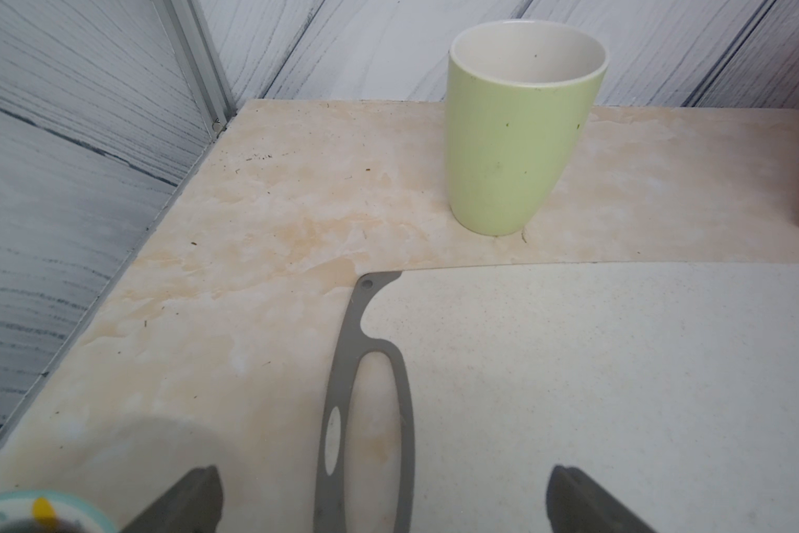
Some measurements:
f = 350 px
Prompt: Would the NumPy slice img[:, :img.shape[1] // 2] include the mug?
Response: no

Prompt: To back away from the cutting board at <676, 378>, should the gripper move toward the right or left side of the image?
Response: left

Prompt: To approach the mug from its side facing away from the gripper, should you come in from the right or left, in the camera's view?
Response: right

